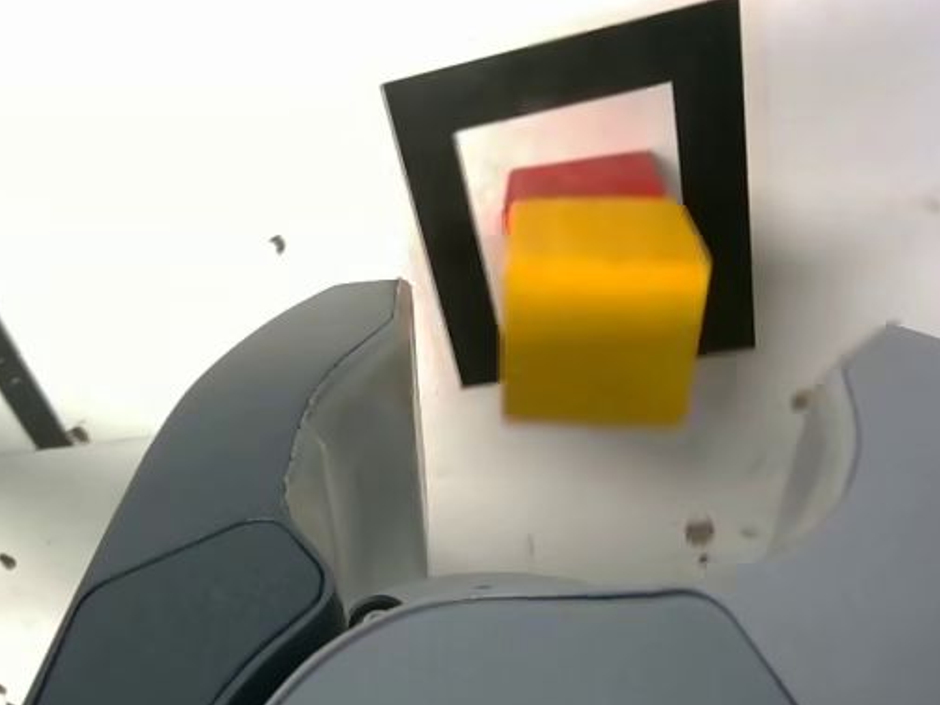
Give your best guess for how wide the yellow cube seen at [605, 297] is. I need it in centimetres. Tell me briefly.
3.9 cm or so.
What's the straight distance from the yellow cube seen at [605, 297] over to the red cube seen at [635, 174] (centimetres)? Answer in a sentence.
It's about 7.0 cm.
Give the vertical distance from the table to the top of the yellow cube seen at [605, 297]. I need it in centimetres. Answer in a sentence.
Its top is 8.1 cm up.
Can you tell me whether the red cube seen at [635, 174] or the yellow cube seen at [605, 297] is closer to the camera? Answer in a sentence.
Pretty sure it's the yellow cube.
